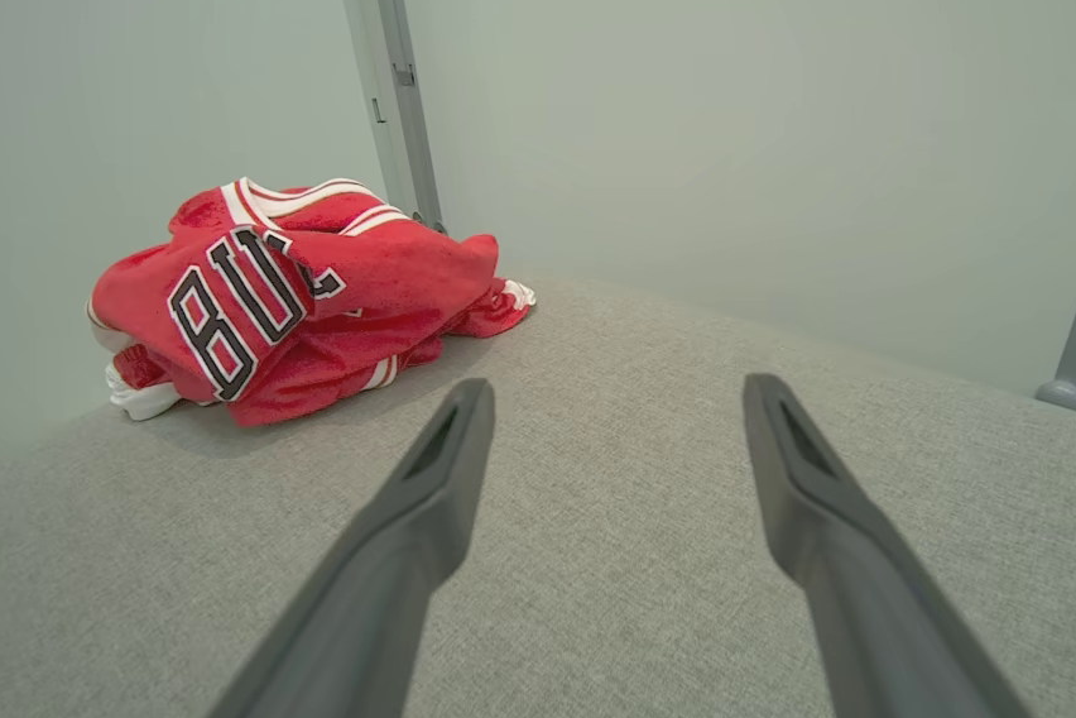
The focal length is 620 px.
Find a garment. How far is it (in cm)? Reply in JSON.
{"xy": [304, 292], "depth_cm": 32.7}
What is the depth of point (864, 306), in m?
0.677
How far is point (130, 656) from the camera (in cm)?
23.2
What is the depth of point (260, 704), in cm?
5.7
